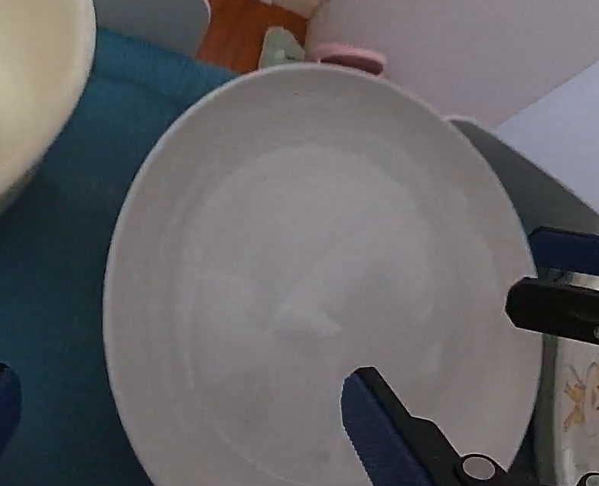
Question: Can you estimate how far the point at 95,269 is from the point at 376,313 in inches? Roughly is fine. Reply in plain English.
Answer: A straight line from the point at 376,313 to the point at 95,269 would be 5 inches long.

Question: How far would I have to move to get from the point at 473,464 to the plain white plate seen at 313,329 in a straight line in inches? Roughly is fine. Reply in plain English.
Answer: In the real scene, the point at 473,464 and the plain white plate seen at 313,329 are separated by 4 inches, point to point.

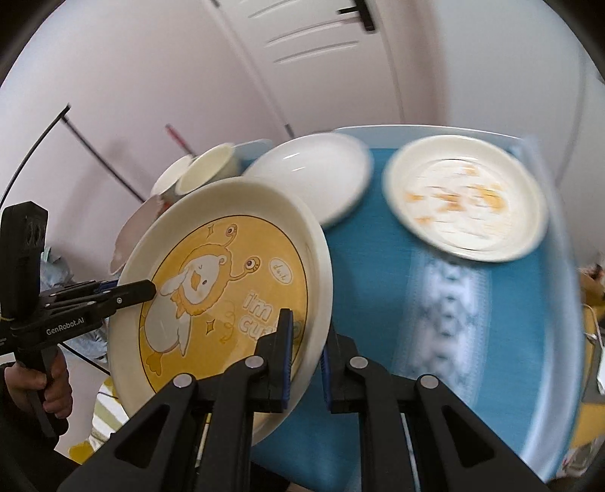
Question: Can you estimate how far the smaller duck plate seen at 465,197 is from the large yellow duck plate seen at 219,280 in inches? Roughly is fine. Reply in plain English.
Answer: A straight line from the large yellow duck plate seen at 219,280 to the smaller duck plate seen at 465,197 would be 10 inches long.

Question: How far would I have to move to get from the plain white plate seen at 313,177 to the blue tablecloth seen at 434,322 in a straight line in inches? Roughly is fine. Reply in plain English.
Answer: In the real scene, the plain white plate seen at 313,177 and the blue tablecloth seen at 434,322 are separated by 9 inches, point to point.

